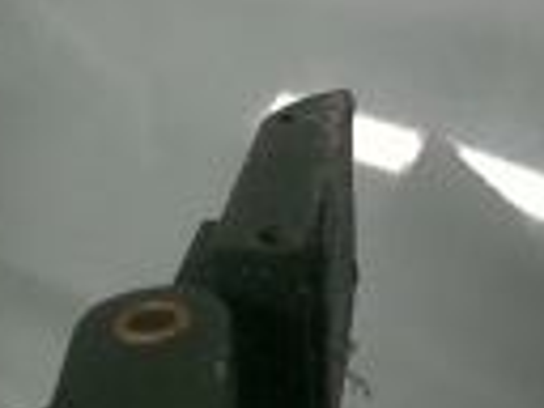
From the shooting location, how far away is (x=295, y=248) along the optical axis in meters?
0.071

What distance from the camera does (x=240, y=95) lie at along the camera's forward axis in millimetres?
159

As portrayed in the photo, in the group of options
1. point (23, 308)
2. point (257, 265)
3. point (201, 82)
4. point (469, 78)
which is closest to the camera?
point (257, 265)

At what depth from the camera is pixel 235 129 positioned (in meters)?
0.159

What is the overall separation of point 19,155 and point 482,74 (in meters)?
0.103

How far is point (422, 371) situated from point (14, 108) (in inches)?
4.07

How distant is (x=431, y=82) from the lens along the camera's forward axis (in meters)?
0.134

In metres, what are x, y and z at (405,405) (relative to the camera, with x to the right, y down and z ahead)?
(0.021, 0.031, 0.143)

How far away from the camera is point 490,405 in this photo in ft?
0.440

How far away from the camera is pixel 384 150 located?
14.0 cm

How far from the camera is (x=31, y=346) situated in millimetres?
194

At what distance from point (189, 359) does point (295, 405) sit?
0.038ft

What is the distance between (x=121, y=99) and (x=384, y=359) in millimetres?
71

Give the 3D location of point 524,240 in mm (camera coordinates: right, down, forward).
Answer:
(36, 5, 130)

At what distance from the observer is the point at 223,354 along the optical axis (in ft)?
0.219

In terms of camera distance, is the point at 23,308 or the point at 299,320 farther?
the point at 23,308

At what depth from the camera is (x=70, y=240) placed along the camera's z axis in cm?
18.7

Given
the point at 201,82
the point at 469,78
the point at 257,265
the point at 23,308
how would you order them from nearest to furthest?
the point at 257,265, the point at 469,78, the point at 201,82, the point at 23,308

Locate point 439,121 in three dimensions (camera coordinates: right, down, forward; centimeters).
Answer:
(2.6, -1.3, 13.7)

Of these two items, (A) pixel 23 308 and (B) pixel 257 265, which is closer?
(B) pixel 257 265

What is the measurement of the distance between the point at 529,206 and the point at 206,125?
0.061 meters

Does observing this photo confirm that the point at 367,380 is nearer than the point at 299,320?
No

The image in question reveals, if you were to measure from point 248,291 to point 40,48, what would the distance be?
13.2 centimetres
